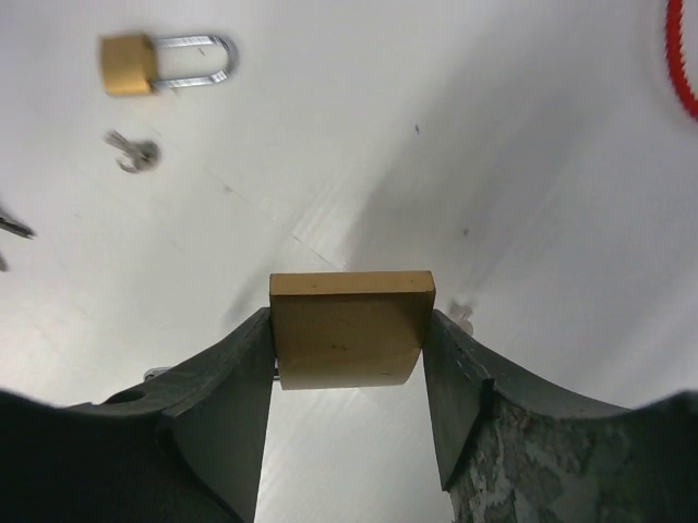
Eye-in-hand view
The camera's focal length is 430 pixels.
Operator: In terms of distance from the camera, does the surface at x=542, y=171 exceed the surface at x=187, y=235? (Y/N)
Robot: N
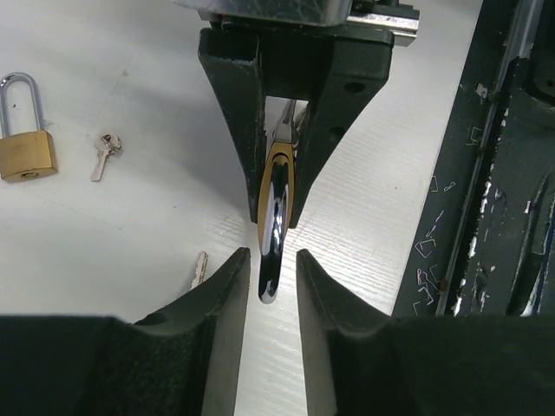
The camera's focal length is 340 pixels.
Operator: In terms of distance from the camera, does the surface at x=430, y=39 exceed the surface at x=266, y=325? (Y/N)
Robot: Y
